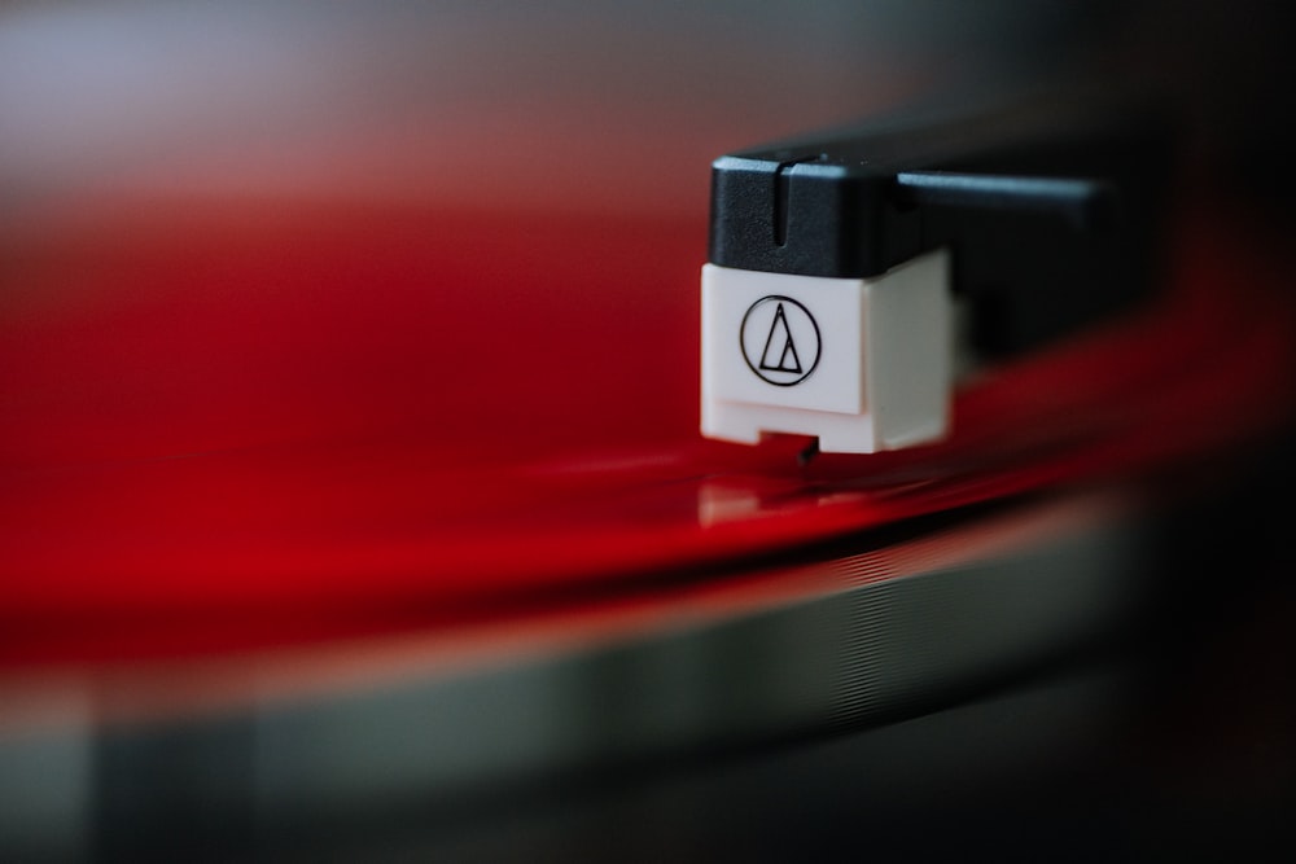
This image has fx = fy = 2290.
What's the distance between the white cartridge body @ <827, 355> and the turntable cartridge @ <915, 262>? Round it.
About 0.01 metres
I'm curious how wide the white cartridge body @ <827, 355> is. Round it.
About 0.01 metres
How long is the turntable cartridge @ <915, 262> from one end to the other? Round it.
About 0.03 metres
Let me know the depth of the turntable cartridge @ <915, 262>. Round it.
About 0.14 metres
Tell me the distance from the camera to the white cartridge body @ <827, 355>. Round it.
About 0.13 metres
